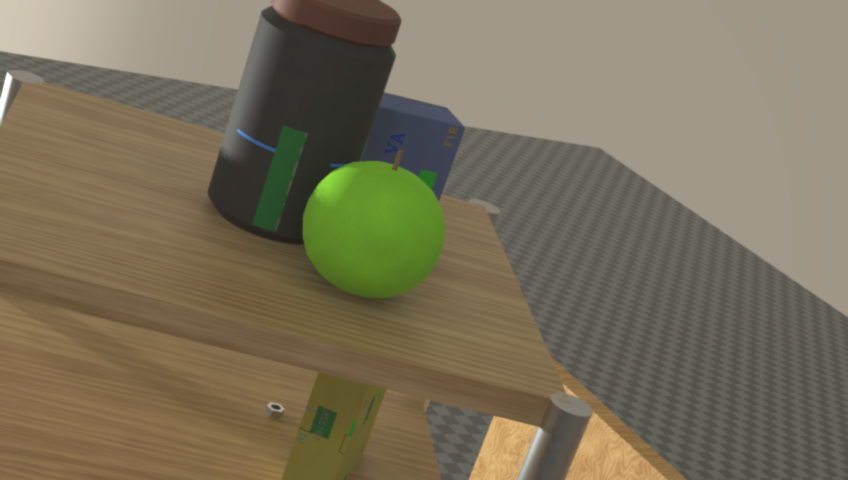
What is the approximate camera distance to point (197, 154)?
32.75 inches

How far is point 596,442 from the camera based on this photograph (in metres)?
1.135

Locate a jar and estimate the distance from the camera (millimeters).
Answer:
(301, 109), 716 millimeters

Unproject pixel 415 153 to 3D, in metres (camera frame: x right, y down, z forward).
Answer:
(-0.005, -0.050, 0.832)

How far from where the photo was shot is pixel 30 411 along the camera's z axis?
2.537 feet

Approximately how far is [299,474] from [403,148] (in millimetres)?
194

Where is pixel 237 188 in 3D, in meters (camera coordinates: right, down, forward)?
(-0.095, -0.026, 0.737)

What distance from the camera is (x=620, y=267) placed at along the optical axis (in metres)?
5.397

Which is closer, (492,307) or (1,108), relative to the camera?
(492,307)

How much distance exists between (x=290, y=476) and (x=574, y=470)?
0.426 meters

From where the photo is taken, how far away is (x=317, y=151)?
0.725 m

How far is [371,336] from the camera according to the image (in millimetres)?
675

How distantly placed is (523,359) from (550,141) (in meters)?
6.186

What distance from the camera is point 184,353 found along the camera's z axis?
0.895 metres

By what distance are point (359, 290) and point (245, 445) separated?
0.165m

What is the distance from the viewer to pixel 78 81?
17.407ft

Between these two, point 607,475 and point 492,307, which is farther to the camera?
point 607,475

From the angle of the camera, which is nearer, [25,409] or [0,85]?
[25,409]
